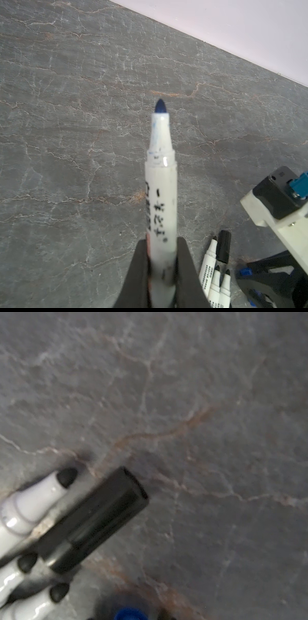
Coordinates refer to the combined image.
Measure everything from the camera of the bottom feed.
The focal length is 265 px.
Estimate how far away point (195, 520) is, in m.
0.085
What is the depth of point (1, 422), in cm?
8.1
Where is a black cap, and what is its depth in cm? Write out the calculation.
Pixel: (96, 520)
Edges: (72, 507), (102, 543)
Span in pixels = sqrt((102 - 72)^2 + (543 - 507)^2) = 47 px
Actual span ≈ 1.3 cm
Depth = focal length * actual span / span in pixels = 265 * 1.3 / 47 = 7.3 cm
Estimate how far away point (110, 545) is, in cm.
9.0
